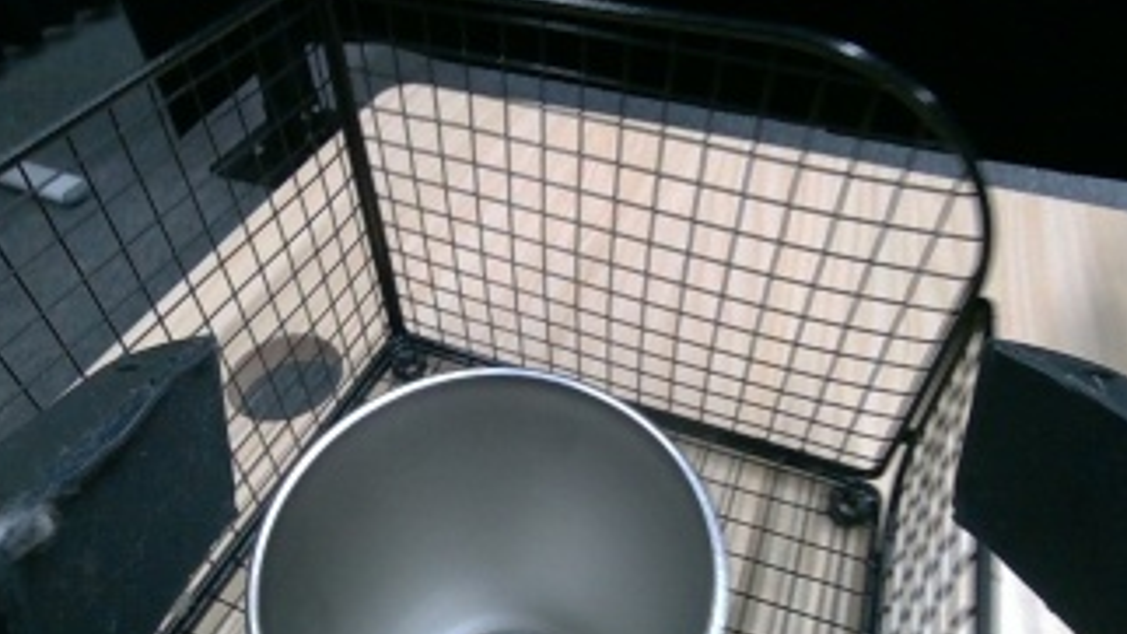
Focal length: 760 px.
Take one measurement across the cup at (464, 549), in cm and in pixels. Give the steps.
Physical size ≈ 8.4 cm
Endpoints: (257, 549), (722, 549)
Size in the image = 722 − 257 = 465 px
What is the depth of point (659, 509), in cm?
16.0
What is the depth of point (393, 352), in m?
0.328
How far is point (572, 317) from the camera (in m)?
0.352
